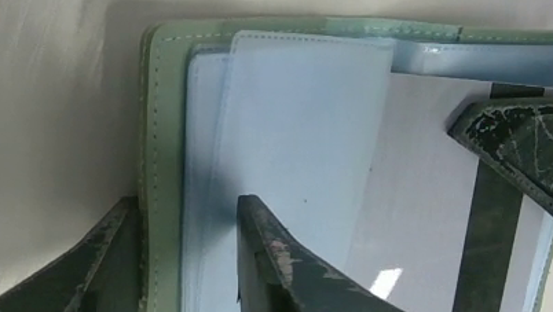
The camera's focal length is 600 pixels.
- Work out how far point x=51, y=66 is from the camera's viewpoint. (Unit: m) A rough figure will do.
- around 0.12 m
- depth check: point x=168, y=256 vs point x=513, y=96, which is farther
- point x=513, y=96
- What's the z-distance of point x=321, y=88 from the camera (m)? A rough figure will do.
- around 0.16 m
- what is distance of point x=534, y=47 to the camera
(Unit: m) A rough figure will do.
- around 0.18 m
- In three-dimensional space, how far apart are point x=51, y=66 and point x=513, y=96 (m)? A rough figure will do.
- around 0.13 m
